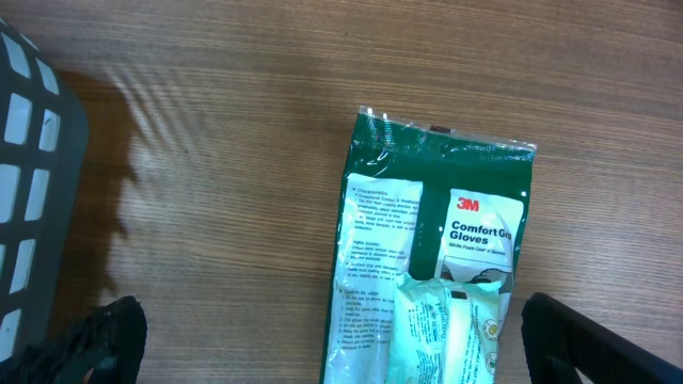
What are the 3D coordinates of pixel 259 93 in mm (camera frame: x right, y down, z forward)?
(-59, -70, 243)

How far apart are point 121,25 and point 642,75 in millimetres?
399

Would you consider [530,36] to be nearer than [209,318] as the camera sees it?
No

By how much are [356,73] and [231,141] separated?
102 millimetres

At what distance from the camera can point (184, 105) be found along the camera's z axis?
0.24 meters

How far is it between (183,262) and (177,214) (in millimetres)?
32

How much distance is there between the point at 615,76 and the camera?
27.7 centimetres

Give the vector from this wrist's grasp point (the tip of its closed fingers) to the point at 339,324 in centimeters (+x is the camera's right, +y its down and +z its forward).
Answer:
(-0.1, 5.2, 12.8)

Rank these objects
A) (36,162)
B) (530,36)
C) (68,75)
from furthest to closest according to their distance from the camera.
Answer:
(530,36), (68,75), (36,162)

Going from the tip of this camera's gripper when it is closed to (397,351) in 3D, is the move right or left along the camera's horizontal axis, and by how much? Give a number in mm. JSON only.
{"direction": "right", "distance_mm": 35}

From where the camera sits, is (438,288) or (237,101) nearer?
(438,288)

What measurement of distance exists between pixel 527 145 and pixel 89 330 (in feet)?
0.92

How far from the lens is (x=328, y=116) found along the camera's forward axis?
24.8 cm

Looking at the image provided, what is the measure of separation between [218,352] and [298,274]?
2.91 inches

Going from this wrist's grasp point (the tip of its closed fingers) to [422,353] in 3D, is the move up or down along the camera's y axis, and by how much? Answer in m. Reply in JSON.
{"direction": "down", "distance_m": 0.061}

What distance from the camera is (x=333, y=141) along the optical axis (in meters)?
0.25

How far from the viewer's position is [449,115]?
25.9cm

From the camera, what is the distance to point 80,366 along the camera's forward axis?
0.216 ft

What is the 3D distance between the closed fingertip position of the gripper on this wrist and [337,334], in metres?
0.14

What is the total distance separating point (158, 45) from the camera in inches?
9.31

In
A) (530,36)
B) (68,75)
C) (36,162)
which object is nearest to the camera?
(36,162)

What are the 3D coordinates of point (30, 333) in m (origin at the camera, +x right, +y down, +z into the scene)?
(-0.188, 0.085, 0.206)

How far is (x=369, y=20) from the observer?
255mm

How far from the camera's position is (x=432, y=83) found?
258 millimetres

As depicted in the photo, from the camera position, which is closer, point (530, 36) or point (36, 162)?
point (36, 162)

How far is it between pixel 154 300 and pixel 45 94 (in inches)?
5.46

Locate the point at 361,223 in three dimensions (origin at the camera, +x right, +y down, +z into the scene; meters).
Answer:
(0.012, 0.020, 0.230)
